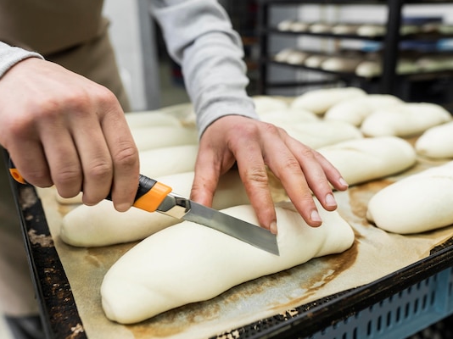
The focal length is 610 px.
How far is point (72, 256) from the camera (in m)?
0.520
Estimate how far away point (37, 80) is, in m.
0.392
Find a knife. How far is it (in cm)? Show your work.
Pixel: (192, 212)
Endpoints: (11, 163), (276, 240)
Span in the image = √((276 − 11)² + (240 − 163)²) = 276 px
Physical span ≈ 22.0 cm
Depth = focal length × physical span ÷ span in the image = 610 × 22.0 ÷ 276 = 48.6 cm
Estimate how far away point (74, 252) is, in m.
0.527
